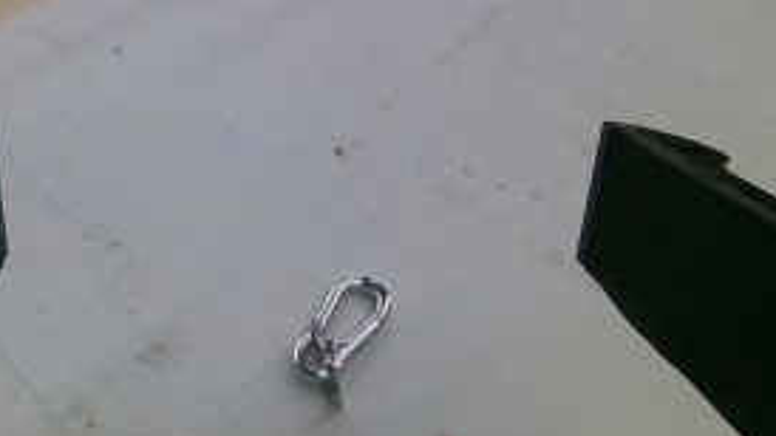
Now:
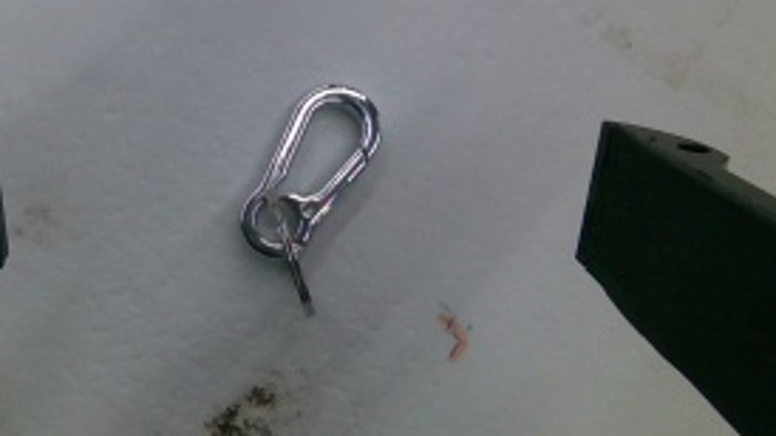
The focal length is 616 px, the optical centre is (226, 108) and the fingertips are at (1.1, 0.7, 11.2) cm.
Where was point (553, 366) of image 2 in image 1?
out of view
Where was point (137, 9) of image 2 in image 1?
[232, 228]
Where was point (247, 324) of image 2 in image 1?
[296, 432]
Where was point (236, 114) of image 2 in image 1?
[292, 293]
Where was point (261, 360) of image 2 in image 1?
out of view
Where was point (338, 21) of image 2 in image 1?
[360, 239]
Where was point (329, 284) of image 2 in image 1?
[356, 408]
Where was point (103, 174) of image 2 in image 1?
[202, 325]
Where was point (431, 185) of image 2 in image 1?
[428, 344]
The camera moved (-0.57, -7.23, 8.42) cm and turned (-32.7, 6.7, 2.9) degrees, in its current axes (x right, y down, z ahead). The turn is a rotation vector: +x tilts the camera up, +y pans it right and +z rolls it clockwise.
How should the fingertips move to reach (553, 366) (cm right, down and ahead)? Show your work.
Match in image 1: out of view, so can't triangulate
Depth ≈ 14.5 cm
Right of the camera ≈ 7.8 cm
Down from the camera ≈ 6.2 cm
Offset = (right, down, depth) − fingertips = (7.8, 6.2, 14.5) − (1.1, 0.7, 11.2) = (6.7, 5.5, 3.3) cm
Between the fingers? no
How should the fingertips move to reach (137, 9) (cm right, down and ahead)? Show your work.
Match in image 1: (232, 228)
Lens distortion: small
Corrected for the turn = (232, 228) rotated by (32.7, -6.7, -2.9) degrees = (153, -136)
Disparity in y = -136 − 9 = -145 px
Pixels from centre = -136 − 108 = -244 px
Depth = (focal length × move down − pixels from centre × move ahead) ÷ disparity = (616 × (-7.23) − (-244) × 8.42) ÷ (-145) = (-4453.68 − (-2054.48)) ÷ (-145) = -2399.2 ÷ (-145) = 16.5 cm
Right of the camera = (x − centre x) × depth ÷ focal length = (137 − 226) × 16.5 ÷ 616 = -2.4 cm
Down from the camera = (y − centre y) × depth ÷ focal length = (9 − 108) × 16.5 ÷ 616 = -2.7 cm
Offset = (right, down, depth) − fingertips = (-2.4, -2.7, 16.5) − (1.1, 0.7, 11.2) = (-3.5, -3.4, 5.3) cm
Between the fingers? no
